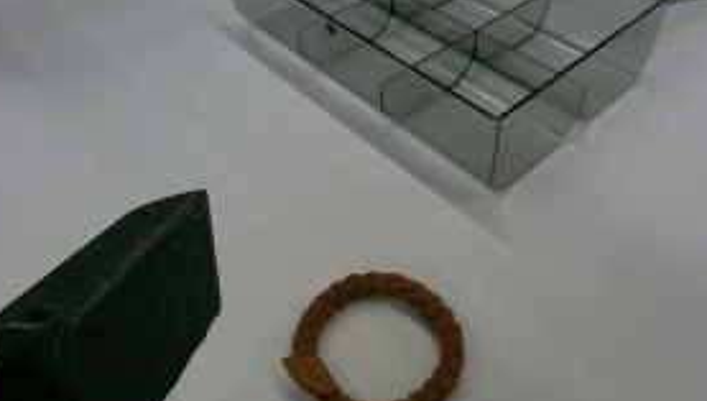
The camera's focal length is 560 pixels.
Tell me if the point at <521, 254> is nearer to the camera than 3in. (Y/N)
N

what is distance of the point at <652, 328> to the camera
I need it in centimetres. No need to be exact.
17cm

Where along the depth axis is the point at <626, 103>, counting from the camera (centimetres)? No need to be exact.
25cm

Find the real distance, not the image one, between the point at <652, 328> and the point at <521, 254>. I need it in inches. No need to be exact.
2in

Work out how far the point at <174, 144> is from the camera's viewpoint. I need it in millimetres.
253mm

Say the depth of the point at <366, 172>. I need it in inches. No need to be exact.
9in

